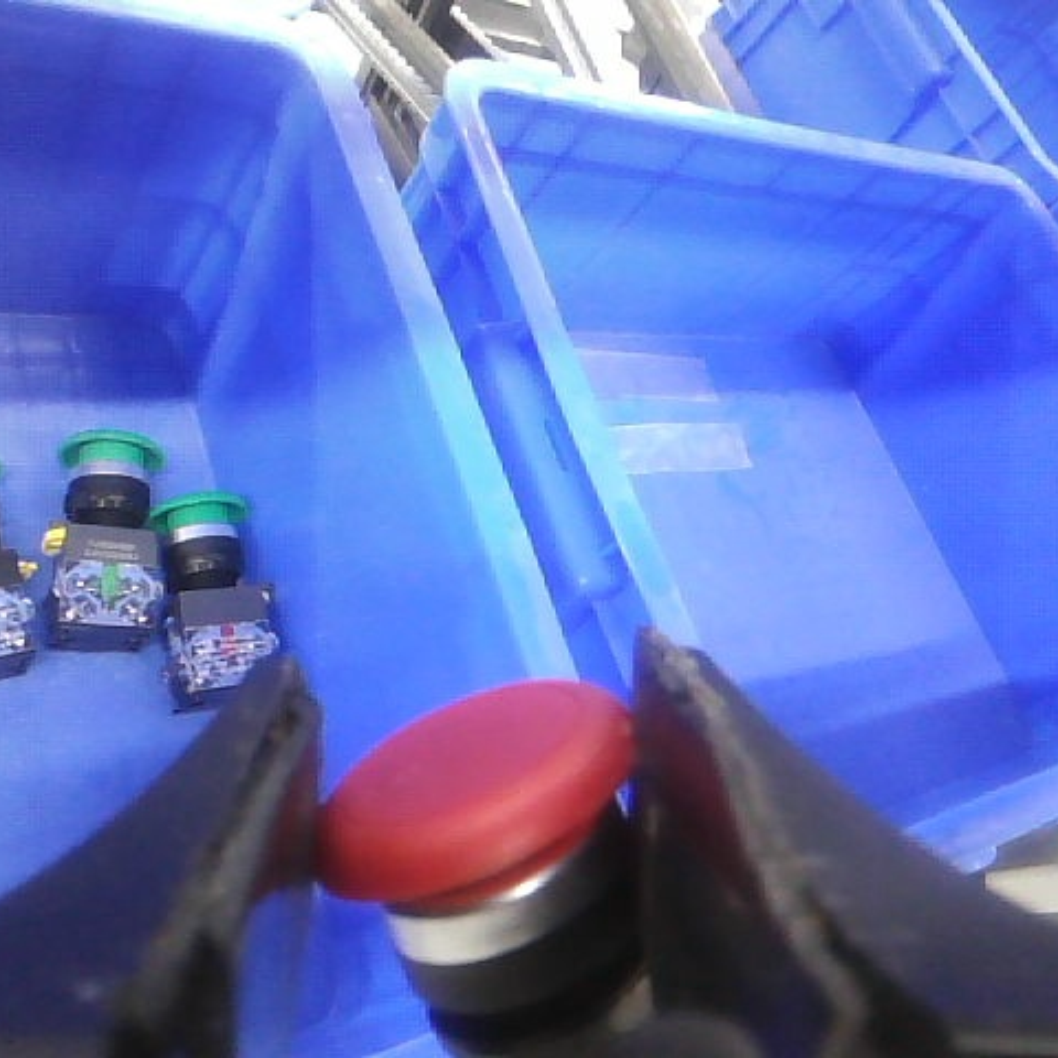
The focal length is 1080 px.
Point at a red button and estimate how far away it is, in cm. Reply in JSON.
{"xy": [494, 783], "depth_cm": 8.8}
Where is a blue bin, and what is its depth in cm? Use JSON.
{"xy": [49, 219], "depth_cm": 40.8}
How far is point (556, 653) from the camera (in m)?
0.300
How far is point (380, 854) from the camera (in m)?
0.087
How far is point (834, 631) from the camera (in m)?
0.615
